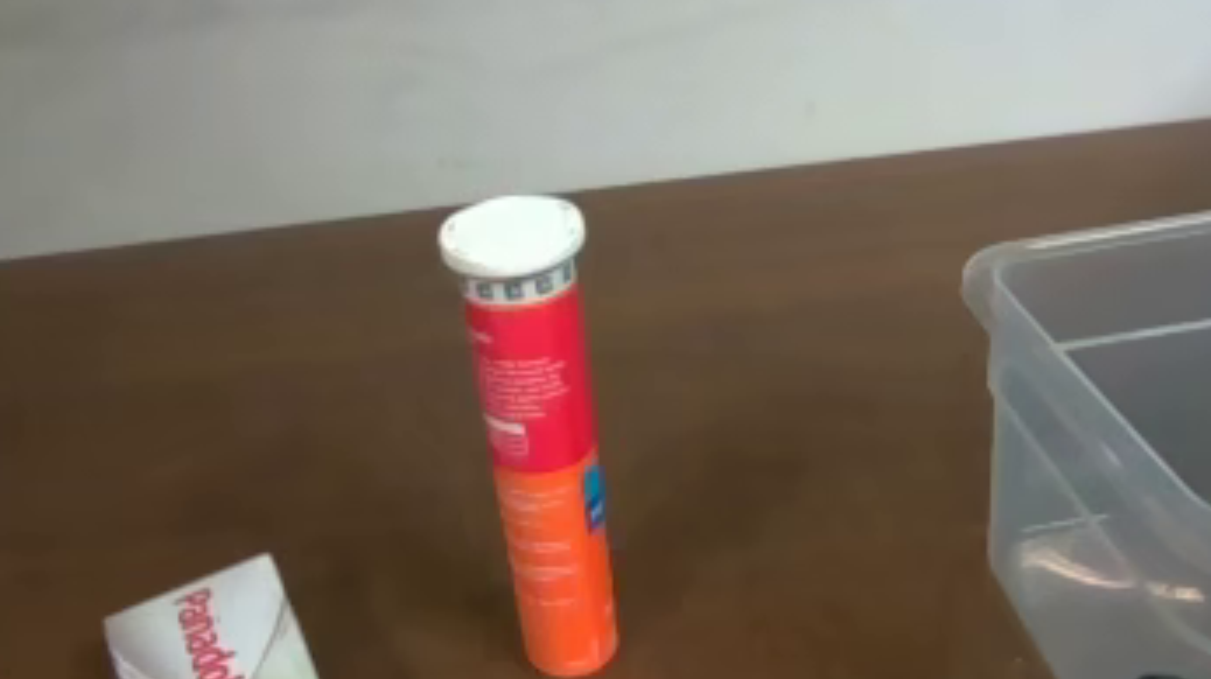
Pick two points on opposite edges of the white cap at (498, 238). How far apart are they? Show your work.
Actual span: about 3.4 cm
Opposite edges: (439, 238), (582, 238)
Span in pixels = 582 - 439 = 143 px
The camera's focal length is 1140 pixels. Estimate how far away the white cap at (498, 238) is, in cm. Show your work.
Depth = focal length * actual span / span in pixels = 1140 * 3.4 / 143 = 27.1 cm
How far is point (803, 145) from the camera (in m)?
0.634
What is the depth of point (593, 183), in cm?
64.1
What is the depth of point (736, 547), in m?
0.367
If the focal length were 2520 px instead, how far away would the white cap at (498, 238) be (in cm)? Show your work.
Depth = focal length * actual span / span in pixels = 2520 * 3.4 / 143 = 59.9 cm
